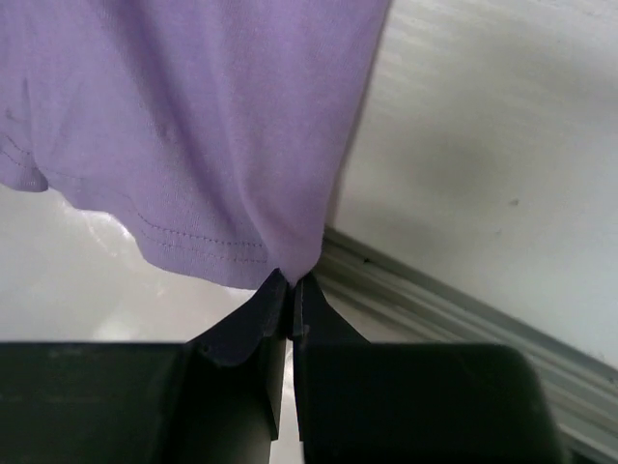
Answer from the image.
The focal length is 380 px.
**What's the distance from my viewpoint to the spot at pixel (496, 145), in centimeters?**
About 10.8cm.

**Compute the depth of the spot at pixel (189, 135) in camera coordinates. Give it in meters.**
Depth: 0.147m.

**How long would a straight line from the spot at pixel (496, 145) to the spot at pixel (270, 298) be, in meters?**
Around 0.079m, point to point.

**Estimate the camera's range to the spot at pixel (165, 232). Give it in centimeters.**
About 17.0cm.

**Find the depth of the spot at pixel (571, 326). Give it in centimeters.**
Roughly 13.3cm from the viewpoint.

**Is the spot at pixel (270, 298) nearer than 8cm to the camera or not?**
nope

